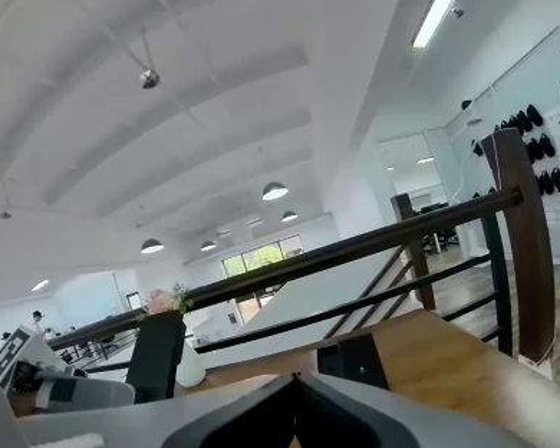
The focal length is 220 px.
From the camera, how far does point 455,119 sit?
2916 mm

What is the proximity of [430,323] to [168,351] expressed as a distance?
705 millimetres

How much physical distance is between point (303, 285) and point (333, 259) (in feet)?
5.58

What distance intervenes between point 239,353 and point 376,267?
176.4 cm

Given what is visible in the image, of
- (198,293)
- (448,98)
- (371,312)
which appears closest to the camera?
(198,293)

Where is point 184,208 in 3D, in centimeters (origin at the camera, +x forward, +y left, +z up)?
(629.5, 280.6, 50.1)

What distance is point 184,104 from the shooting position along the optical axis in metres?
3.50

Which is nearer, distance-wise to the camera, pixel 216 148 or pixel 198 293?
pixel 198 293

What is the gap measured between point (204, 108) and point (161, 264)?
465.2 cm

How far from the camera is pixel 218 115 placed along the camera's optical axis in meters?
4.00

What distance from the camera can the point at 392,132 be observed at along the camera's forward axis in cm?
346.5

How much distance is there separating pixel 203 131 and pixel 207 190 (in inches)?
79.15

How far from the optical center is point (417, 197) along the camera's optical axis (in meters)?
3.79

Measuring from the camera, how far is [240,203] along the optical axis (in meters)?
6.67

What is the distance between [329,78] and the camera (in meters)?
2.74

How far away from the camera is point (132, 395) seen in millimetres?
117

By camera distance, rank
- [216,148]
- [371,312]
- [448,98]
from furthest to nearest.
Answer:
[216,148] > [448,98] > [371,312]

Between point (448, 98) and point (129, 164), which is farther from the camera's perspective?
point (129, 164)

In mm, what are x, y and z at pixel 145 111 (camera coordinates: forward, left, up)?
(3326, 2246, 1966)

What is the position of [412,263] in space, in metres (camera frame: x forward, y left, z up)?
(2.056, -1.422, -0.381)

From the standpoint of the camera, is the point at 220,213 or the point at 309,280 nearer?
the point at 309,280

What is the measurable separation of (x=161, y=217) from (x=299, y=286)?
541.6 cm

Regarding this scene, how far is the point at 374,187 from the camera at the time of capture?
11.213 ft
